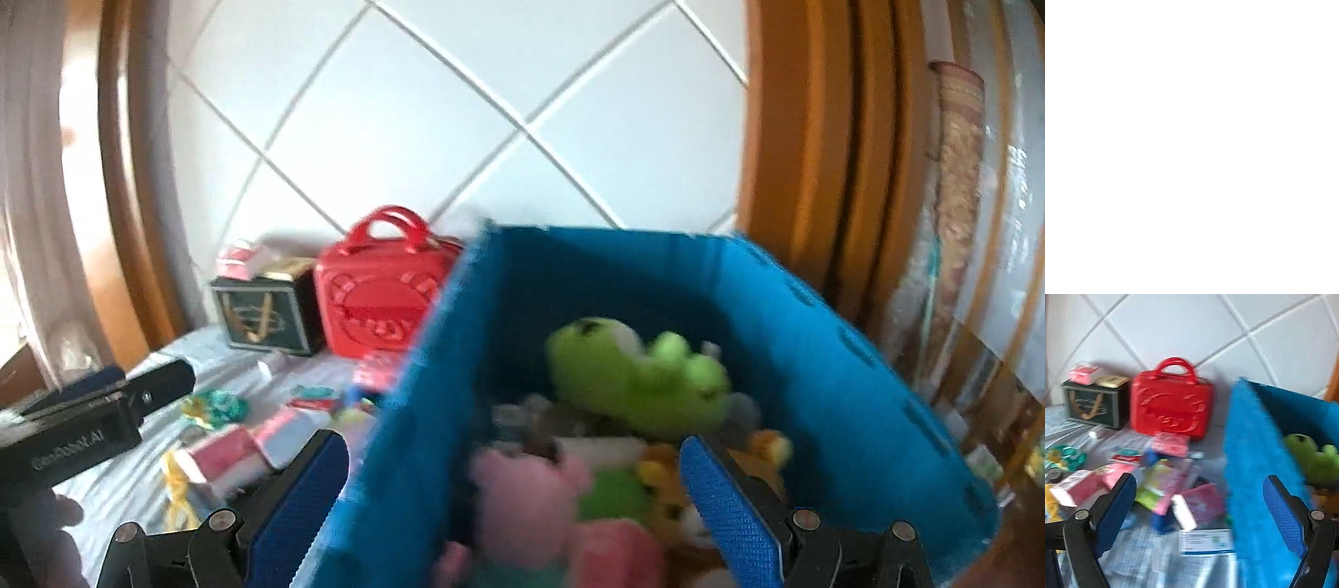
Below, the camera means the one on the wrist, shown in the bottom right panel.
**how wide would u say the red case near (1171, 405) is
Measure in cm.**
~29.9 cm.

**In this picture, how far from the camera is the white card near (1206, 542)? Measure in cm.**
~40.5 cm.

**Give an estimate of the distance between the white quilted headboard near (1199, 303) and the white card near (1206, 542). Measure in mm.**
~773 mm.

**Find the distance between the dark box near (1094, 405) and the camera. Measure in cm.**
~66.2 cm.

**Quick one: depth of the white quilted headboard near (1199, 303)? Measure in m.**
~0.607 m.

